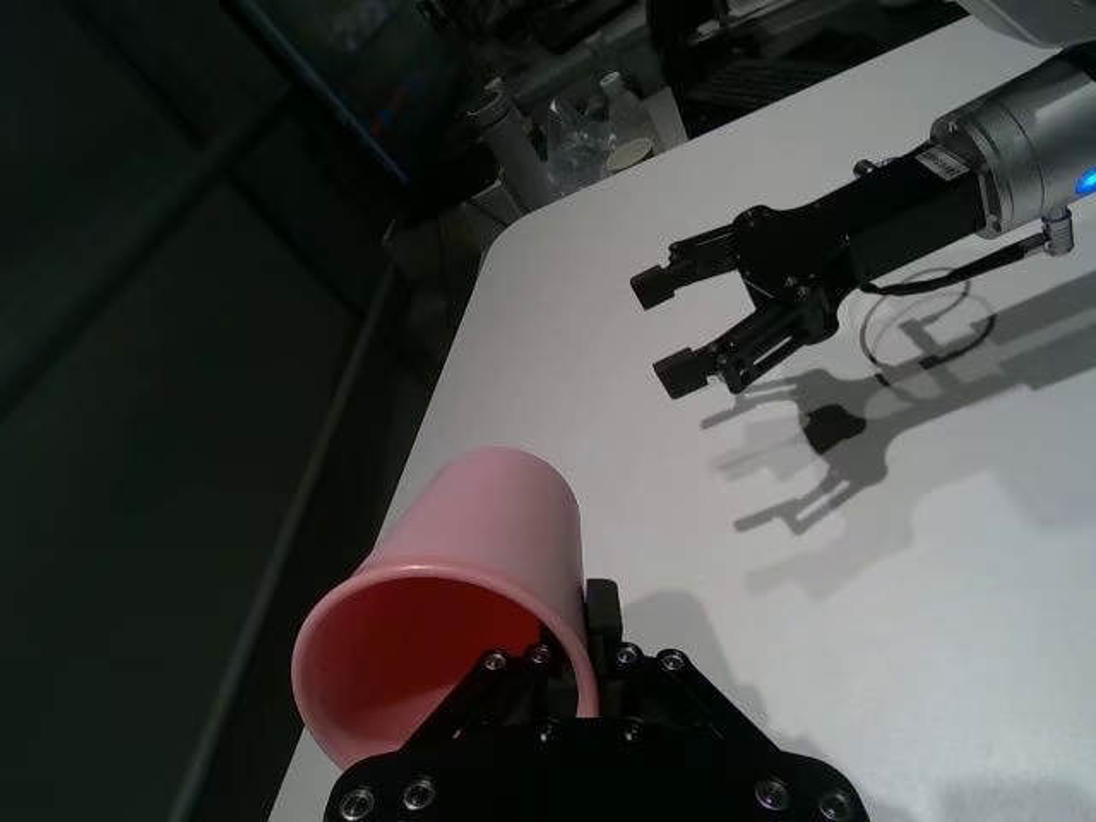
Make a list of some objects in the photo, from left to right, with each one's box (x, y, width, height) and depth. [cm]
- grey cylindrical container: [469, 86, 88, 125], 108.7 cm
- clear plastic bag: [545, 99, 66, 96], 111.0 cm
- white plastic bottle: [599, 72, 62, 80], 103.4 cm

